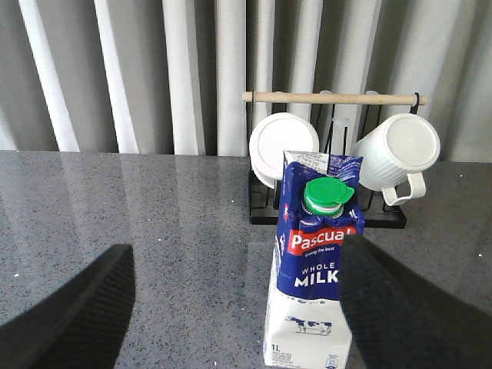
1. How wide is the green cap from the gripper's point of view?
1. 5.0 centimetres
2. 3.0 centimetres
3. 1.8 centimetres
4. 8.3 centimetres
2
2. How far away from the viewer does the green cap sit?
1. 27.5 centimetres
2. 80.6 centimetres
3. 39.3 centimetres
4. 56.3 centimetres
1
